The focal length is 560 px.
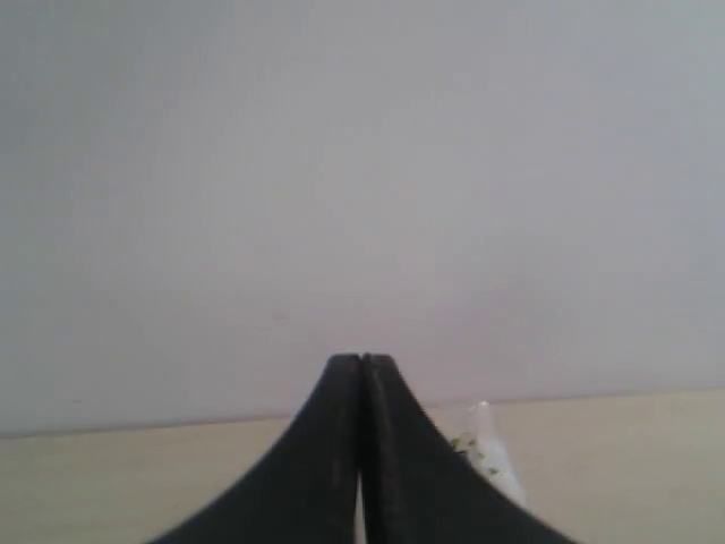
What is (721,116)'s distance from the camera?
54.5cm

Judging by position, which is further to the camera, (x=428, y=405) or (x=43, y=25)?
(x=428, y=405)

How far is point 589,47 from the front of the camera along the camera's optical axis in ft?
1.540

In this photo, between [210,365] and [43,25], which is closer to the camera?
[43,25]

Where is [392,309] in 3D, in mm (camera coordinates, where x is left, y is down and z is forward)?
(-32, 62, 547)

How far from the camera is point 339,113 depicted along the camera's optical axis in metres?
0.437

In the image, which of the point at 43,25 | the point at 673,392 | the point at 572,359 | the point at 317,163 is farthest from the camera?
the point at 673,392

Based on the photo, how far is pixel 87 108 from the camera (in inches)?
15.22

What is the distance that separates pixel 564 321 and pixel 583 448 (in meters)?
0.139

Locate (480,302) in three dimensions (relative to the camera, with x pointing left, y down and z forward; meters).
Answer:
(-0.124, 0.057, 0.574)

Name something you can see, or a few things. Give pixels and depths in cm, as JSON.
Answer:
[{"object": "wall", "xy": [363, 170], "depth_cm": 46.6}]

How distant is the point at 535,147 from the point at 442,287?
6.18 inches

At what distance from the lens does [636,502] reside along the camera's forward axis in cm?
55.7

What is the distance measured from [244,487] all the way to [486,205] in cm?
47.3

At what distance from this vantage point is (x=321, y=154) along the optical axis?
449mm

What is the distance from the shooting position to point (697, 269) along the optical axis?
0.642 metres

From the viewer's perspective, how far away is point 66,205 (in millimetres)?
414

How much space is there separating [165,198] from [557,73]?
1.106 ft
